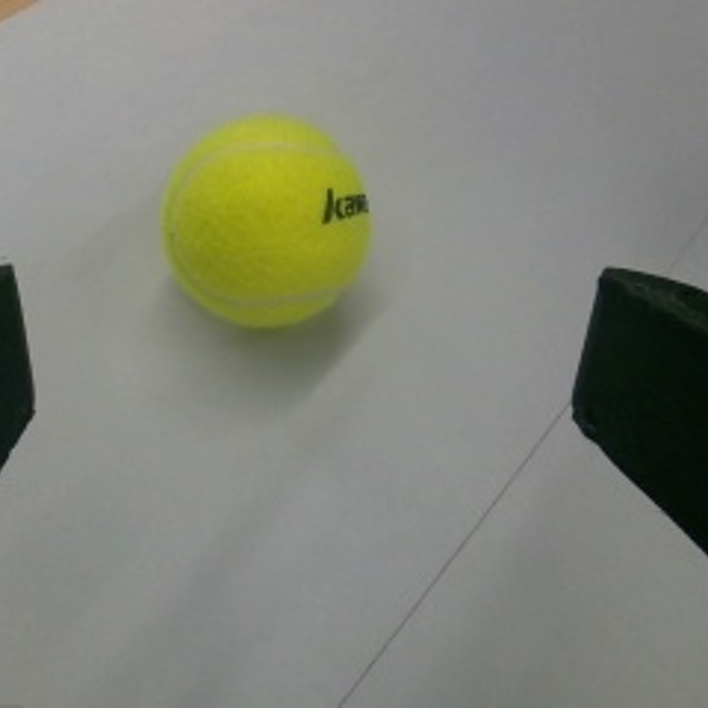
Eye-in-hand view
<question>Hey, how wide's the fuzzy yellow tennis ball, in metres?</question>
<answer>0.061 metres</answer>
